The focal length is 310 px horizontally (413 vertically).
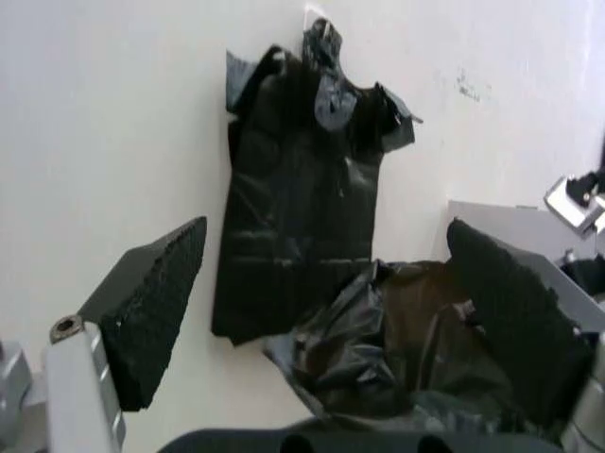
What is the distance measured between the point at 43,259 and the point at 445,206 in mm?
862

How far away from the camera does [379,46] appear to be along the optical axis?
650mm

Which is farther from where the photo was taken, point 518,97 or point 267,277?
point 518,97

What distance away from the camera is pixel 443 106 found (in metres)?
0.803

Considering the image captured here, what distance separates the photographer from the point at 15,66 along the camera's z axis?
0.332m

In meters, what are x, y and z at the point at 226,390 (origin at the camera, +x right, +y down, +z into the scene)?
(-0.125, 0.204, 0.512)

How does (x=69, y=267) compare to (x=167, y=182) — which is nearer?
(x=69, y=267)

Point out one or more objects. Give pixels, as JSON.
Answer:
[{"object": "garbage bag", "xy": [378, 350]}]

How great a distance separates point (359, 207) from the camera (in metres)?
0.559

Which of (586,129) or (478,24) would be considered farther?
(586,129)

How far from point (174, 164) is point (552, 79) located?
1.423 m

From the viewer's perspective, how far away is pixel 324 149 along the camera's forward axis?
20.06 inches

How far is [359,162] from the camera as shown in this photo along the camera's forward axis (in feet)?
1.754

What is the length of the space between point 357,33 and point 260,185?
332mm

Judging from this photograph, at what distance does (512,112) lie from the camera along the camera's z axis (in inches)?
40.57

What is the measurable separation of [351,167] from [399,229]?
0.272 meters

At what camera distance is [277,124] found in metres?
0.473

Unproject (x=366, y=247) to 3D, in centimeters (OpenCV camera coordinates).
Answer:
(12.7, 2.9, 59.5)
